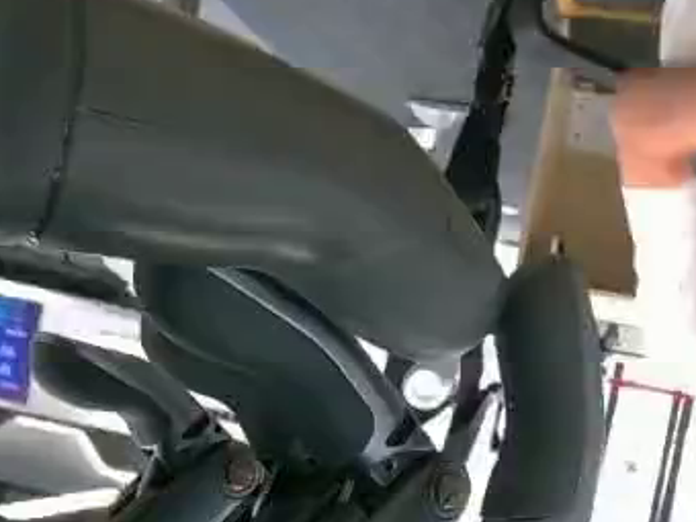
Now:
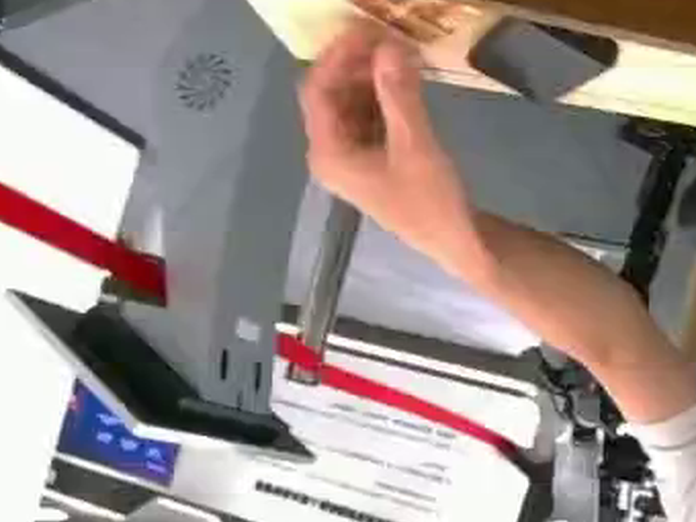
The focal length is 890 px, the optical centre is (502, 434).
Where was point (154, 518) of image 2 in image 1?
[14, 439]
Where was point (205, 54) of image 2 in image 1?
out of view
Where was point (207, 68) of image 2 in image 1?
out of view
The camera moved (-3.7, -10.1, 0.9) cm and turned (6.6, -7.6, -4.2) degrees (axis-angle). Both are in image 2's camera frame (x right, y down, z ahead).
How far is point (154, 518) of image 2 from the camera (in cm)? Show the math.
In image 1: (14, 439)
Lens distortion: small
Without the rotation = (14, 439) rotated by (-6.6, 7.6, 4.2) degrees = (153, 509)
Parallax in y = 509 − 518 = -9 px, too small to triangulate
Depth by eye ≈ 832.2 cm
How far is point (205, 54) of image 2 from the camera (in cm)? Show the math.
In image 1: out of view, so can't triangulate
Depth by eye ≈ 136.5 cm
